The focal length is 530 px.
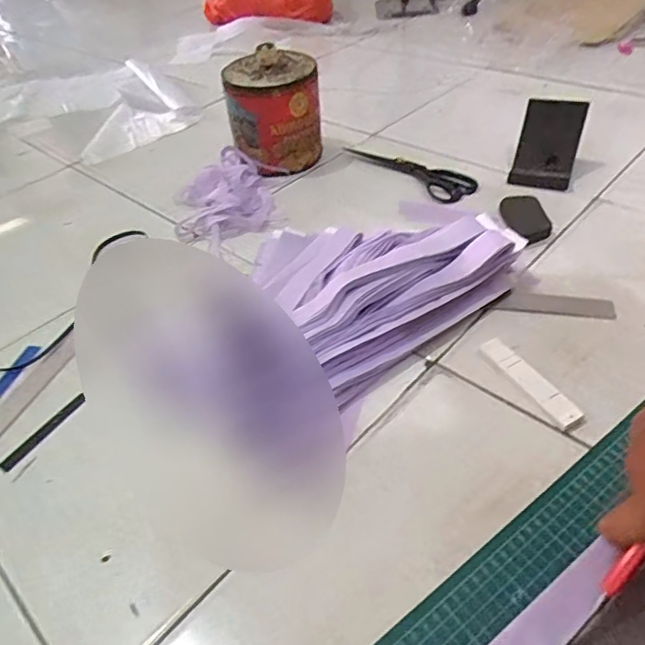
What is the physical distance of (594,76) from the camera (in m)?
1.05

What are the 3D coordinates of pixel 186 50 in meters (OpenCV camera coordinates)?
(-0.333, -0.663, 1.283)

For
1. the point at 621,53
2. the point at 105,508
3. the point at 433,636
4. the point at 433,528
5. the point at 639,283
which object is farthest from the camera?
the point at 621,53

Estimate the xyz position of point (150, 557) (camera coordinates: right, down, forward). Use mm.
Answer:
(-139, 189, 423)

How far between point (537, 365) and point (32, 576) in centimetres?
48.2

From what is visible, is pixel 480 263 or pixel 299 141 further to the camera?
pixel 299 141

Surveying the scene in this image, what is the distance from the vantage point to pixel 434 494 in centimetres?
43.6

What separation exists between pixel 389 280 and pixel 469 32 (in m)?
0.98

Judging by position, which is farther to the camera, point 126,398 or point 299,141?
point 299,141

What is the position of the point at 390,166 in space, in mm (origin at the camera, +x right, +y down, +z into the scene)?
(111, -253, 853)

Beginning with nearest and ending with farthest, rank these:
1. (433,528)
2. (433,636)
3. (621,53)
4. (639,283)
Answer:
1. (433,636)
2. (433,528)
3. (639,283)
4. (621,53)

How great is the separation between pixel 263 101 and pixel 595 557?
68.9cm

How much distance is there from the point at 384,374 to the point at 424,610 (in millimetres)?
218

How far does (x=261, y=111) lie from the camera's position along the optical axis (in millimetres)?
777

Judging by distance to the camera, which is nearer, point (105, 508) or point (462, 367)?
point (105, 508)

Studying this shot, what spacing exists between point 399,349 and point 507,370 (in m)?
0.11

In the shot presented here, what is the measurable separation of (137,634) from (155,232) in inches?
21.47

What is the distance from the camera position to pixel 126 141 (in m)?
1.00

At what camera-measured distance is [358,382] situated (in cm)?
51.5

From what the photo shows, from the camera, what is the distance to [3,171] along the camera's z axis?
1.19 meters

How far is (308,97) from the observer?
805 millimetres

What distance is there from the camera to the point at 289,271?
651 mm

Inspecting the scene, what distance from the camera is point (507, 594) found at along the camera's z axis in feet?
1.23
